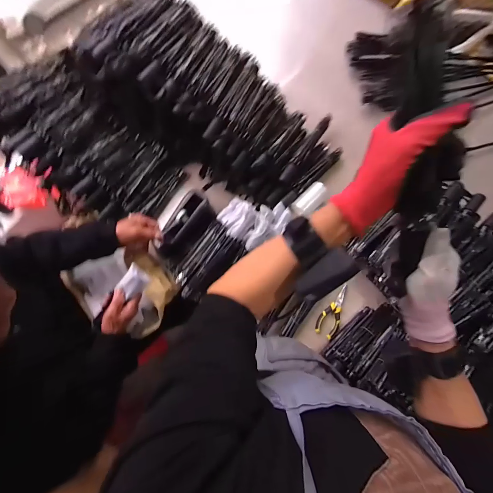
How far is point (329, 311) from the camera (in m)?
0.76
